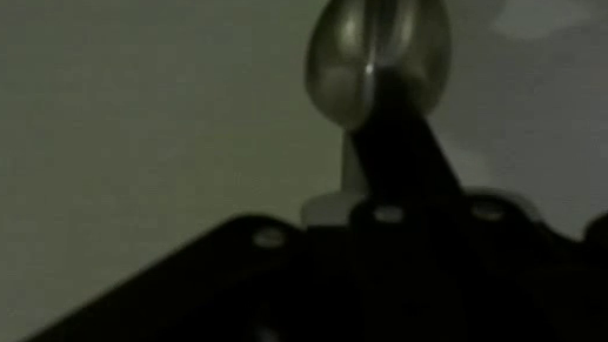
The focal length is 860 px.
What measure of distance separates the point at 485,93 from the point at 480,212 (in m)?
0.188

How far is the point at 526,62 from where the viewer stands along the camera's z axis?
314 millimetres

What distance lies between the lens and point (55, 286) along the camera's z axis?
1.105 ft

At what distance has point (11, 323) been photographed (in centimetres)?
33.8

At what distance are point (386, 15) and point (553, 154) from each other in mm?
147

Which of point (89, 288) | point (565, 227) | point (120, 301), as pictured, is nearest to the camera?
point (120, 301)

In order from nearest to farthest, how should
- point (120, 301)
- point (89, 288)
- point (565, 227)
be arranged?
point (120, 301) < point (565, 227) < point (89, 288)

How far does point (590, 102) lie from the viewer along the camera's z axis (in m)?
0.307

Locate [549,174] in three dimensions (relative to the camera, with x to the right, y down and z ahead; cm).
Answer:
(8.4, 0.1, 30.6)

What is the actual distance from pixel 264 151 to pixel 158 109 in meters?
0.047

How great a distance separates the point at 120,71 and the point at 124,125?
0.075 ft

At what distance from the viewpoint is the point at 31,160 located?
34.8cm

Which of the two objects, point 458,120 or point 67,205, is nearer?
point 458,120

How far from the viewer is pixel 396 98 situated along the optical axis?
0.177 m

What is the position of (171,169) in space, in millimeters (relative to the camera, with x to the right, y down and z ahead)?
(-52, -1, 335)

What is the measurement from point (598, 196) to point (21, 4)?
0.242 metres

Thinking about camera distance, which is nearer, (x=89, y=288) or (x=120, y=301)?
(x=120, y=301)

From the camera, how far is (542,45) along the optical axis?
1.028 feet

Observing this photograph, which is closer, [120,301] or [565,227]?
[120,301]

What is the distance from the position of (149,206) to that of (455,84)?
0.410ft

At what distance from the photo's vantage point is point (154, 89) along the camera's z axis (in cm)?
34.1

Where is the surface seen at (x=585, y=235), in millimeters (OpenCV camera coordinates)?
(42, 9, 134)

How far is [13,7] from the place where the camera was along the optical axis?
360mm
